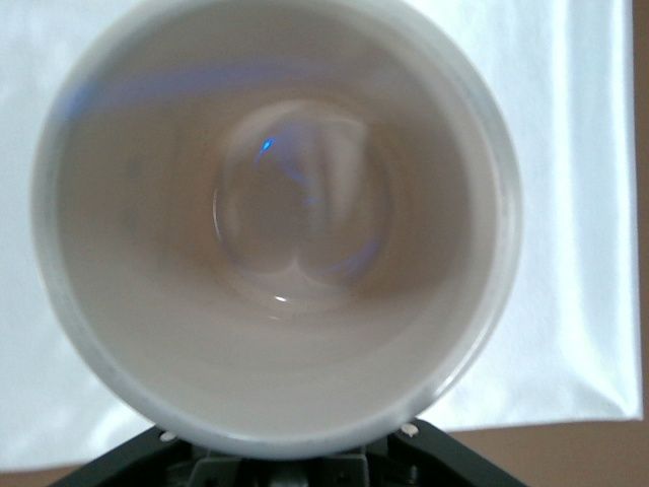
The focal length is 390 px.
What depth would a depth sensor at the camera report for the surface at (143, 38)? Answer in centimeters. Leave out the unit.
Answer:
8.5
Say which is nearer to the lens: the surface at (40, 210) or the surface at (370, 455).
Answer:
surface at (40, 210)
I'd like the distance from the camera to the surface at (353, 427). Answer in centimeters. Leave out the unit.
Answer:
7.7
